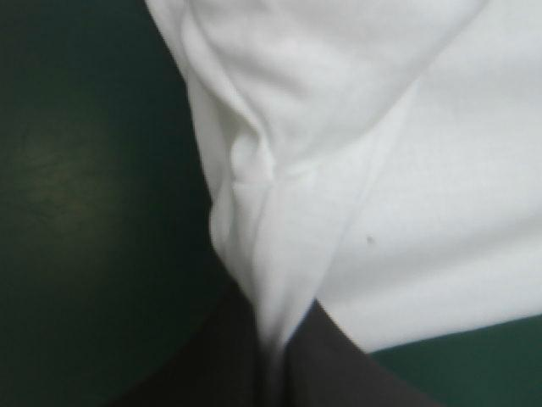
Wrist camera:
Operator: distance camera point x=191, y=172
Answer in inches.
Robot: 5.3 in or so.
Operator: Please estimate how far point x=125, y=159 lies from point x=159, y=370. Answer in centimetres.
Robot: Just about 8.0 cm.
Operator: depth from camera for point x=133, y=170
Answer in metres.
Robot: 0.135 m or so.
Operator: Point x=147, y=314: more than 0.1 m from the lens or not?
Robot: Yep.
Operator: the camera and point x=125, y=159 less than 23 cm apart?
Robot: Yep.
